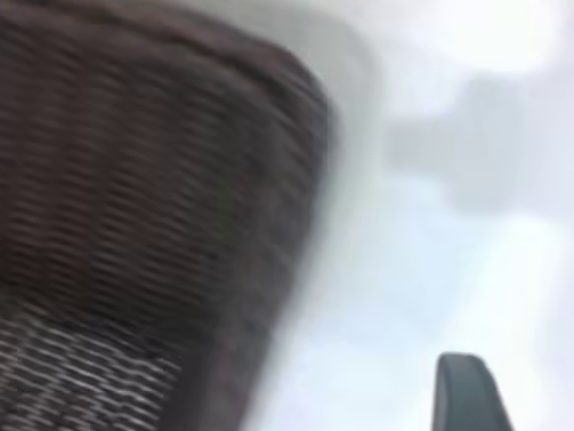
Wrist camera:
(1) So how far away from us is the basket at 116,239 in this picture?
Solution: The basket at 116,239 sits about 33.1 cm away.
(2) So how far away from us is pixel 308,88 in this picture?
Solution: Pixel 308,88 sits about 29.9 cm away.
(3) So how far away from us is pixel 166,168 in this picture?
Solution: Pixel 166,168 sits about 31.6 cm away.
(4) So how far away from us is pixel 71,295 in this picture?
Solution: Pixel 71,295 sits about 34.4 cm away.
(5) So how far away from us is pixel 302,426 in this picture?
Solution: Pixel 302,426 sits about 35.3 cm away.
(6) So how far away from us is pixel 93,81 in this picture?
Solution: Pixel 93,81 sits about 31.1 cm away.
